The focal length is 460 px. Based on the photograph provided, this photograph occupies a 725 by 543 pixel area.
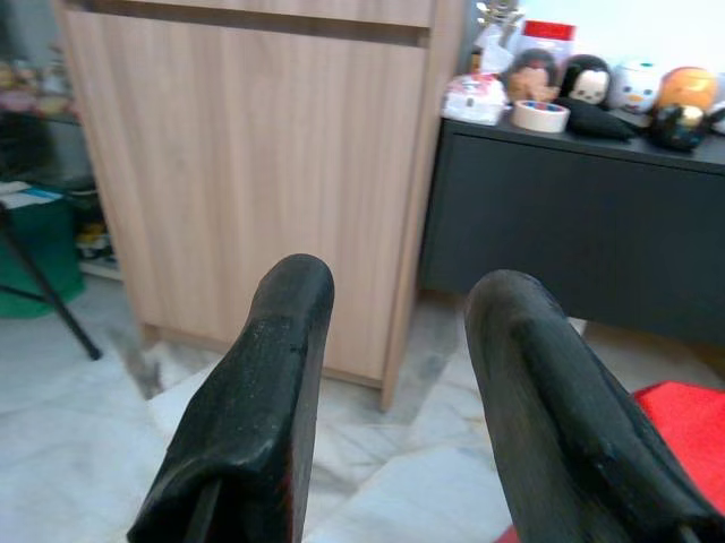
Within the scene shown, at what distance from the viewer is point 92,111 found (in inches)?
29.85

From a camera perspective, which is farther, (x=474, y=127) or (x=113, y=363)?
(x=113, y=363)

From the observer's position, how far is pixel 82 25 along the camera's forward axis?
0.686 metres

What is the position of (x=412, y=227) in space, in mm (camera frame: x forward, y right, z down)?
(738, 71, -61)

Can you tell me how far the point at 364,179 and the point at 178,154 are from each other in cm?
31.6

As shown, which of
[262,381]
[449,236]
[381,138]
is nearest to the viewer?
[262,381]

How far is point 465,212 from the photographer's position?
0.869 meters

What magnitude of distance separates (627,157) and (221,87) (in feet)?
2.169

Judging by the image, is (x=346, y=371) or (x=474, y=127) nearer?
(x=474, y=127)

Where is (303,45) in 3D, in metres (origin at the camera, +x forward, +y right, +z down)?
(0.624, -0.088, -0.297)

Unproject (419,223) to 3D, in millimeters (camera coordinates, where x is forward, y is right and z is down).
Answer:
(809, 89, -75)

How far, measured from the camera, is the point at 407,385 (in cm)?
102.7

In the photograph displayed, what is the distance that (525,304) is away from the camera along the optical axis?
0.266 feet

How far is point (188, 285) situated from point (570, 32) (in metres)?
0.879

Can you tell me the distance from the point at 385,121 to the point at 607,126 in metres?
0.430

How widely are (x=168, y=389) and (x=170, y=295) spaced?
19.6 cm

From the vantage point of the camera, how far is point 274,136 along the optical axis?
0.703 m

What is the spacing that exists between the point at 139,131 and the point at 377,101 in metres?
0.404

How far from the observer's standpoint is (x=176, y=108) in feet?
2.356

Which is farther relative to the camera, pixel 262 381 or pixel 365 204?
pixel 365 204

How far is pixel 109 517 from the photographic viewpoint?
0.738 meters

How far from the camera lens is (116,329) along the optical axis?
109.1 centimetres

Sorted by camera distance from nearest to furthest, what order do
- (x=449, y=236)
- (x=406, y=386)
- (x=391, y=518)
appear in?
1. (x=391, y=518)
2. (x=449, y=236)
3. (x=406, y=386)
